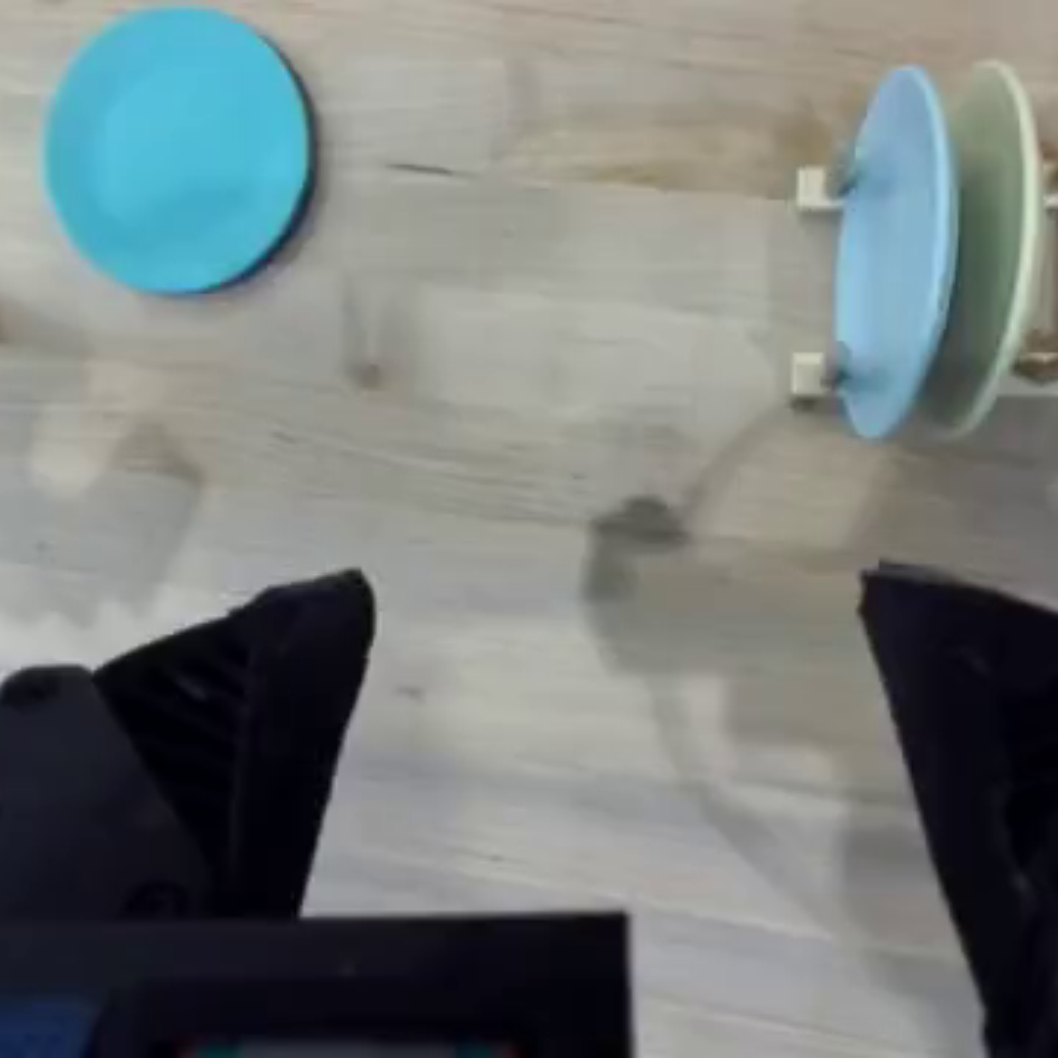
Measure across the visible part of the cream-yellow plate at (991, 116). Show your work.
Real size: about 10.1 cm
Opposite edges: (968, 429), (1007, 67)
Size in pixels = sqrt((1007 - 968)^2 + (429 - 67)^2) = 364 px
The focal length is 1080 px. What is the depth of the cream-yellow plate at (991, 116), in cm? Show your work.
Depth = focal length * real size / size in pixels = 1080 * 10.1 / 364 = 30.0 cm
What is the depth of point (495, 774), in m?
0.436
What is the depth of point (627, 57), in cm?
41.5
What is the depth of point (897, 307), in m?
0.322
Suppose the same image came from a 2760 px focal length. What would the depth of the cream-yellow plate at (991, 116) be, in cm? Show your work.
Depth = focal length * real size / size in pixels = 2760 * 10.1 / 364 = 76.6 cm
